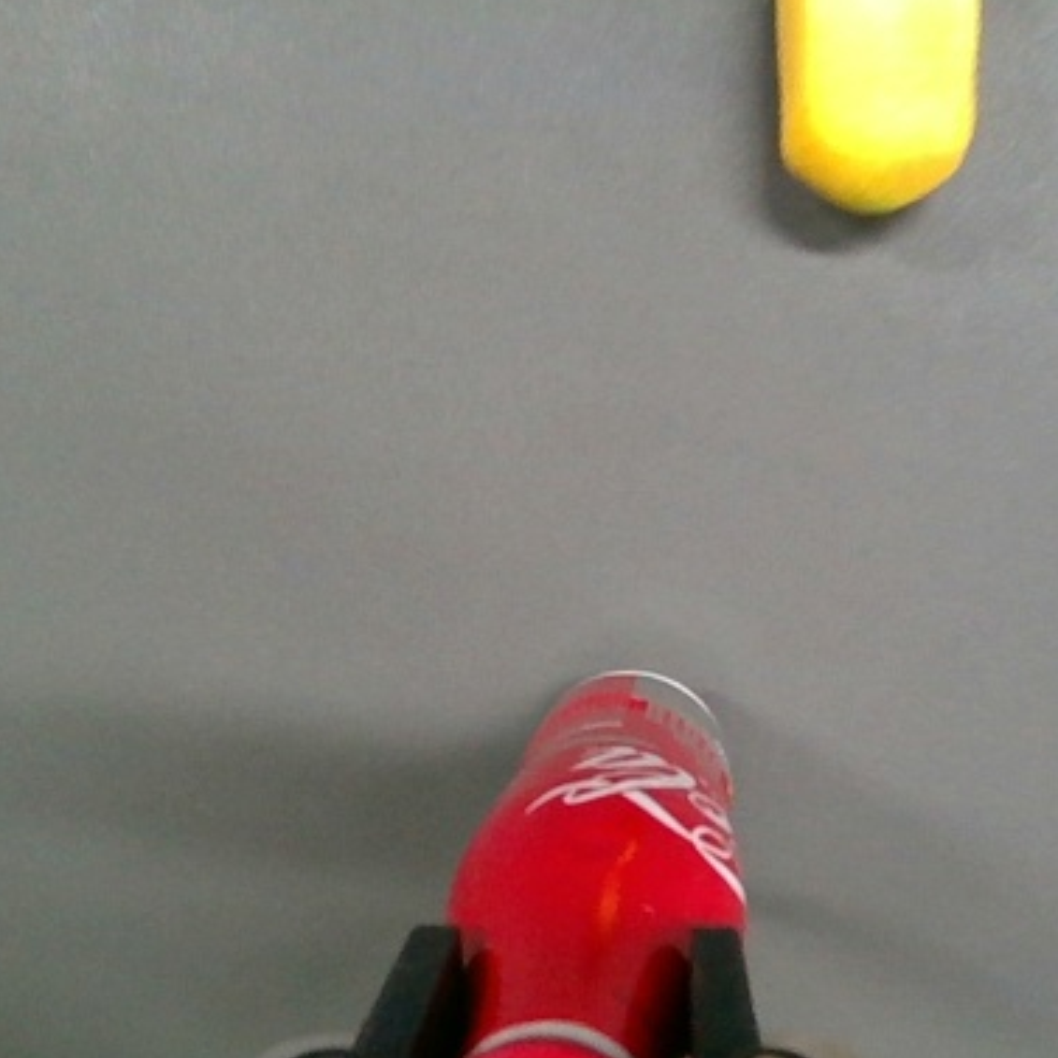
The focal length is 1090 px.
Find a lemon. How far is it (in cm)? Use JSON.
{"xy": [876, 65], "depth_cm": 24.1}
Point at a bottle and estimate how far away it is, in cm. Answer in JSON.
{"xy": [601, 907], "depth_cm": 14.9}
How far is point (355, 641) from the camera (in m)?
0.31
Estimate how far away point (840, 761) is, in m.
0.31
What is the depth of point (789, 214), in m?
0.28
